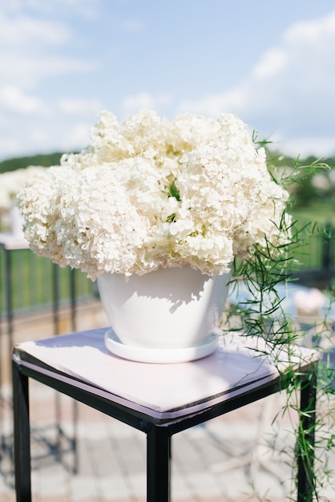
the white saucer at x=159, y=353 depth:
42 inches
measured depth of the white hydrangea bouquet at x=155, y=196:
39 inches
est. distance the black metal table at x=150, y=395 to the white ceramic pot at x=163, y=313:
5 inches
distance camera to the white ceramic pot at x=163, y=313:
41 inches
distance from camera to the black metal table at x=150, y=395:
38 inches
